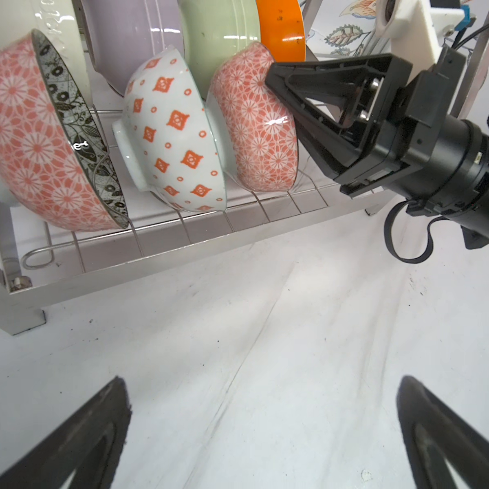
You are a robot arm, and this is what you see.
Is the pink bowl located at <258, 121> at a distance of more than 30 cm from the gripper's fingertips, in a straight line? Reply YES or NO.
NO.
From the gripper's fingertips, is the dish rack located at <5, 286> farther than 25 cm away in a straight line? Reply YES or NO.
NO.
